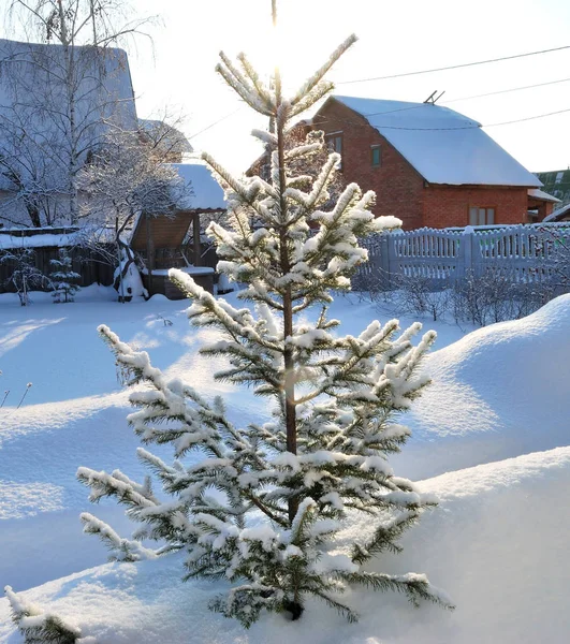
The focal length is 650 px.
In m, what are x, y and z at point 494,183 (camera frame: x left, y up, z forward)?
(-7.63, 5.07, 23.67)

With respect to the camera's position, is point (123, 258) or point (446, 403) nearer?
point (446, 403)

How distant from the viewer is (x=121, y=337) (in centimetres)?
1093

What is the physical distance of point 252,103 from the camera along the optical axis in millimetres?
2613

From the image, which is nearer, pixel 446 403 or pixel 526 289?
pixel 446 403

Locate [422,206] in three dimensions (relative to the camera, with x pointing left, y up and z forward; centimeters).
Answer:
(-480, 403, 2269)

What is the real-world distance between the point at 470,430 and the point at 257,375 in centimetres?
309

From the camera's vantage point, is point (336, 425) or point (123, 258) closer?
point (336, 425)

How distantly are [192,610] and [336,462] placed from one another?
2.66 feet

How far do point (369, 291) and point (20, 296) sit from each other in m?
8.80

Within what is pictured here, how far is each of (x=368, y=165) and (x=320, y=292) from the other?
2307 centimetres

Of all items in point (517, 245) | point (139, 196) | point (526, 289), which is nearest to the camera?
point (526, 289)

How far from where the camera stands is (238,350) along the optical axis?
2.57m

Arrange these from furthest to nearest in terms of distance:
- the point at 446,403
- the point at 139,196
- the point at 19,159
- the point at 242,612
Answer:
the point at 19,159
the point at 139,196
the point at 446,403
the point at 242,612

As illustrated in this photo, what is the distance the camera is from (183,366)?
877cm

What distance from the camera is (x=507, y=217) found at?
24.8 m

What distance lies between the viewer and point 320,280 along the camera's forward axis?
266 cm

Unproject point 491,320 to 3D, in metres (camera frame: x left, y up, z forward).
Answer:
(-3.56, 0.03, 11.21)

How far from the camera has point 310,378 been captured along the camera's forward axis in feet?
8.75

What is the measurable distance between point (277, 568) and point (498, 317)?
9425 mm

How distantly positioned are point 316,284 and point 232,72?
91 centimetres

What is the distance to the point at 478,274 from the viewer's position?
506 inches

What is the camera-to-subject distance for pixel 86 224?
17.4 meters
